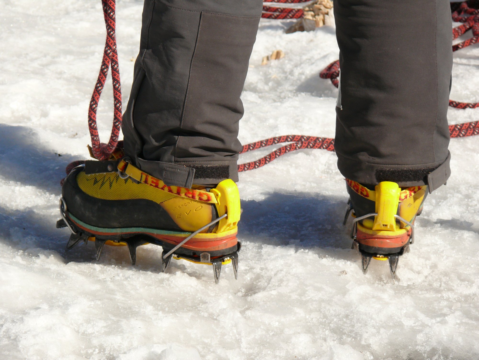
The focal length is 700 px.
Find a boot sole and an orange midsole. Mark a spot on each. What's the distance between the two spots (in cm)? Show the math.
Boot sole: pixel (166, 238), depth ~ 112.6 cm
Orange midsole: pixel (179, 238), depth ~ 111.1 cm
Difference in the image plane ~ 2.2 cm
Depth difference = 112.6 - 111.1 = 1.5 cm
Straight-line distance = sqrt(difference in the image plane**2 + depth difference**2) = sqrt(2.2**2 + 1.5**2) = 2.7 cm
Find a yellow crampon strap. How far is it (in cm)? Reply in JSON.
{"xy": [163, 186], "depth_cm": 109.9}
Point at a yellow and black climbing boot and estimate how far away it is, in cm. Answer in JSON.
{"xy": [150, 214], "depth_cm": 112.6}
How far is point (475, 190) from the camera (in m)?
1.432
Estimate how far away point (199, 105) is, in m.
1.040
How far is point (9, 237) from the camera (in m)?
1.190
